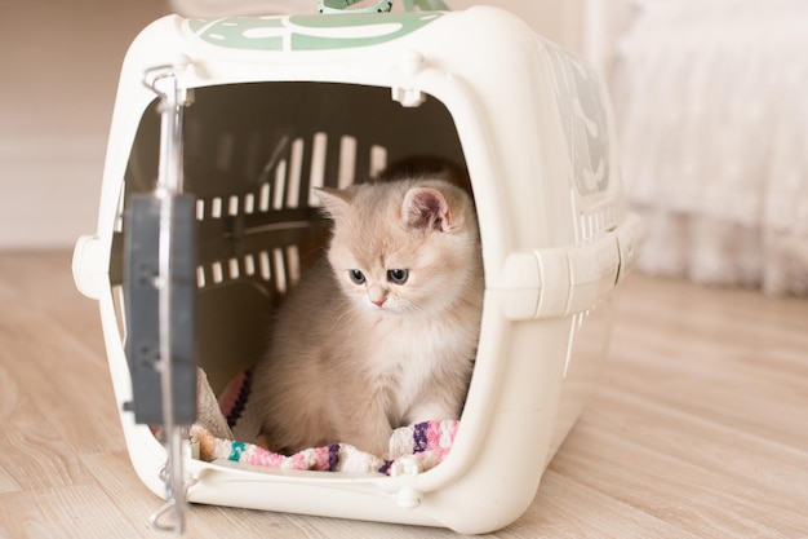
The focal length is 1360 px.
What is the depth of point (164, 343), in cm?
72.1
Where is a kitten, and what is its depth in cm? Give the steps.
Location: (377, 321)
Endpoints: (289, 453), (449, 184)
Span in the image = √((449 - 289)² + (453 - 184)²) = 313 px
Real span ≈ 22.4 cm
Distance = focal length × real span / span in the image = 1360 × 22.4 / 313 = 97.3 cm
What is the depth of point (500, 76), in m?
0.846
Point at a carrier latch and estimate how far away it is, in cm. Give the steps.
Location: (163, 299)
Endpoints: (163, 70), (167, 528)
Span in the image = √((167 - 163)² + (528 - 70)²) = 458 px
Real span ≈ 24.6 cm
Distance = focal length × real span / span in the image = 1360 × 24.6 / 458 = 73.0 cm
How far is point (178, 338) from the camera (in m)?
0.722
